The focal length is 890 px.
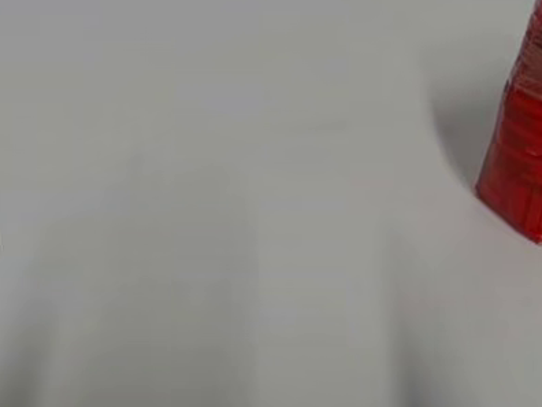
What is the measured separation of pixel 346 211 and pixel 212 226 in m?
0.044

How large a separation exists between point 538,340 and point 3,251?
161mm

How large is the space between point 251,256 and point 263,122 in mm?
75

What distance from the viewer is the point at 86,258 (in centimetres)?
26.8

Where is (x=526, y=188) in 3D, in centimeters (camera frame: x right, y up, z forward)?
(8.0, 0.4, 27.6)

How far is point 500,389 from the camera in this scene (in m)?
0.233

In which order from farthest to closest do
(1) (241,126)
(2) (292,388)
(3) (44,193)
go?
(1) (241,126) → (3) (44,193) → (2) (292,388)

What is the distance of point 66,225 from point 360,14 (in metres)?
0.182

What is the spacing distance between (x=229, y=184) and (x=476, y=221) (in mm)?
83

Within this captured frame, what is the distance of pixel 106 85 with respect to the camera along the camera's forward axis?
34.6 centimetres

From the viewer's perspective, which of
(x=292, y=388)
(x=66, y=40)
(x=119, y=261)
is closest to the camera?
(x=292, y=388)

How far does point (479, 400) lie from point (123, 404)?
0.305 ft

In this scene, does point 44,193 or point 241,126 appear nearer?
point 44,193

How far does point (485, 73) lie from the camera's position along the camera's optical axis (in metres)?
0.363

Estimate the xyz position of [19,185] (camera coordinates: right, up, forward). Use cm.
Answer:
(-8.4, 0.6, 29.6)

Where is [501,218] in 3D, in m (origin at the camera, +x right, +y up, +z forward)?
(0.076, -0.005, 0.290)

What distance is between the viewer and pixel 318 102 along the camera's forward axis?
342 millimetres

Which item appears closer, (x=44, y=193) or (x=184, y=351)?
(x=184, y=351)

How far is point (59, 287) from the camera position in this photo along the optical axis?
0.258 meters

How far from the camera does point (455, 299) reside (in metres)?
0.259

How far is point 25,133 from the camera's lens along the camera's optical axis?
0.319 m

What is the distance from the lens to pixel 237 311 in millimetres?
253
